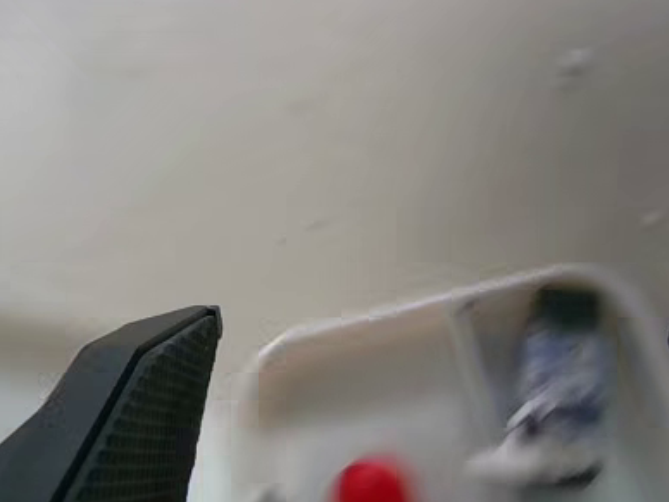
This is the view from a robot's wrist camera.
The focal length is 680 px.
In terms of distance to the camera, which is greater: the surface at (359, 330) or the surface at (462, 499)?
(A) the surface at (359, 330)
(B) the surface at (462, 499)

(A) the surface at (359, 330)

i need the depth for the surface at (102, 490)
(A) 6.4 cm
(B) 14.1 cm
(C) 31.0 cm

(A) 6.4 cm

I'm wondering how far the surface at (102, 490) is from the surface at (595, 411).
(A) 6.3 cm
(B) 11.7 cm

(B) 11.7 cm

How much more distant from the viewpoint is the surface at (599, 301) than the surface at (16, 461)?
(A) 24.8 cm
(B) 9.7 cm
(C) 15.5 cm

(B) 9.7 cm

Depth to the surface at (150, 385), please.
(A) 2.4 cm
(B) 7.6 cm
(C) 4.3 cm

(B) 7.6 cm

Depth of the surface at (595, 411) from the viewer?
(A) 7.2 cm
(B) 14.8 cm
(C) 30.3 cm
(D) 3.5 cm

(B) 14.8 cm

